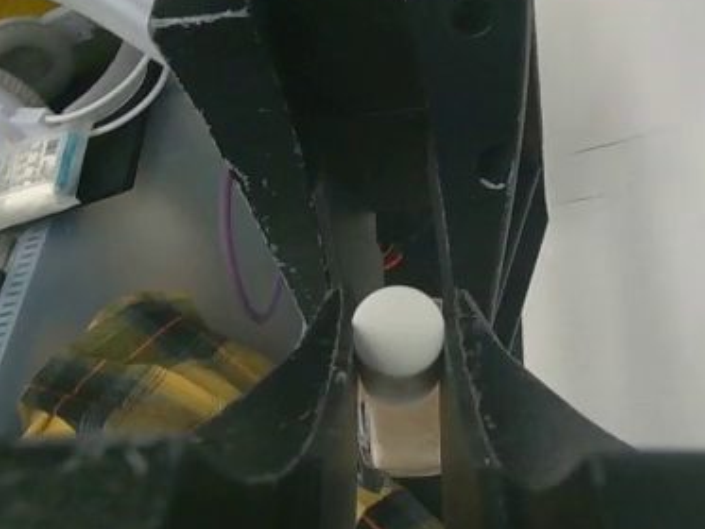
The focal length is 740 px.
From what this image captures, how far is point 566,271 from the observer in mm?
471

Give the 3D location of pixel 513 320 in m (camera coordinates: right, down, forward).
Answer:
(0.041, 0.014, 0.188)

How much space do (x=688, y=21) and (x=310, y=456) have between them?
21.58 inches

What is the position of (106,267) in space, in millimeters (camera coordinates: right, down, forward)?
(-227, 2, 704)

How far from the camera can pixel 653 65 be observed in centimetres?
51.4

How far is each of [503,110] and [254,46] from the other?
0.049 meters

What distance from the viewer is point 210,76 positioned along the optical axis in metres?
0.143

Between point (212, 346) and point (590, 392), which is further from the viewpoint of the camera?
point (212, 346)

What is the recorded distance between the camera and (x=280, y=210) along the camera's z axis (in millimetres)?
164

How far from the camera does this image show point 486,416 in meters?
0.086

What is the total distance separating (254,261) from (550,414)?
53.9 centimetres

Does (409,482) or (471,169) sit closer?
(471,169)

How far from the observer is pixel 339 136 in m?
0.173

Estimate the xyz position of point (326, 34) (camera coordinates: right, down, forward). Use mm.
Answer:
(-5, -47, 150)

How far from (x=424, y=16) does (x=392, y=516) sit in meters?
0.315

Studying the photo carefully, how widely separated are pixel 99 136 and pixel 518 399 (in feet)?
2.485

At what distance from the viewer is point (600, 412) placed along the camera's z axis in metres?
0.418

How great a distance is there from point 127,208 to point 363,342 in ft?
2.140

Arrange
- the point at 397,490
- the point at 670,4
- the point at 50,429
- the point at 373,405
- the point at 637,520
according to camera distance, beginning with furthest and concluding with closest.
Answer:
the point at 670,4 → the point at 50,429 → the point at 397,490 → the point at 373,405 → the point at 637,520

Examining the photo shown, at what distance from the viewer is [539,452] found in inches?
2.88

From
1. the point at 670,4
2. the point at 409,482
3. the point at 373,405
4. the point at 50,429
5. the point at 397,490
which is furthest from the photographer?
the point at 670,4

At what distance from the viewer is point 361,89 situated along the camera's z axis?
0.537 feet

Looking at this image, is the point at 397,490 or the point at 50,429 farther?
the point at 50,429
